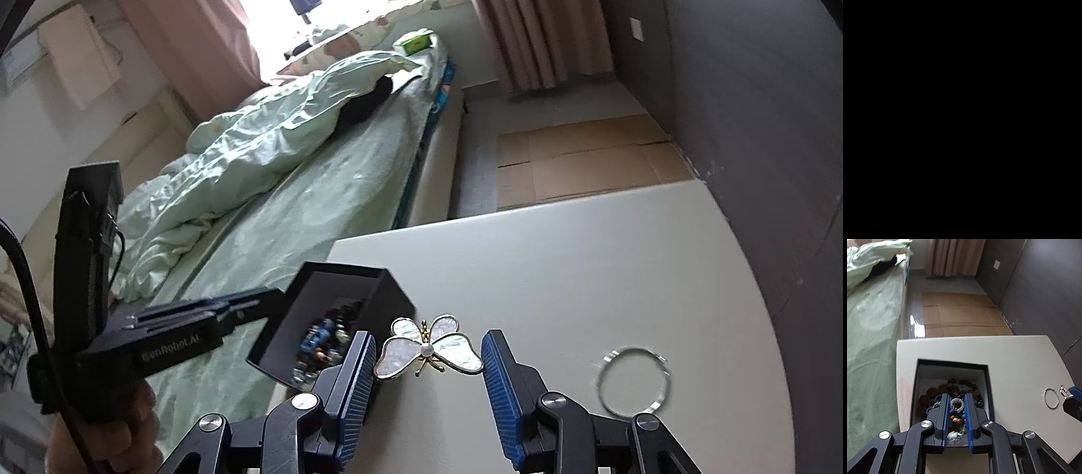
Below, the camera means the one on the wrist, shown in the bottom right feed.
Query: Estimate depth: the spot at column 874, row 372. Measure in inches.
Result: 8.0 in.
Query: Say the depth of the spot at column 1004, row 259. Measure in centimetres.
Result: 94.7 cm.
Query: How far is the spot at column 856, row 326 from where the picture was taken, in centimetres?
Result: 25.0 cm.
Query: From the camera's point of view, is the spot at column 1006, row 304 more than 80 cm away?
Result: Yes.
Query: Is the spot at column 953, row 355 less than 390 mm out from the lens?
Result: Yes.
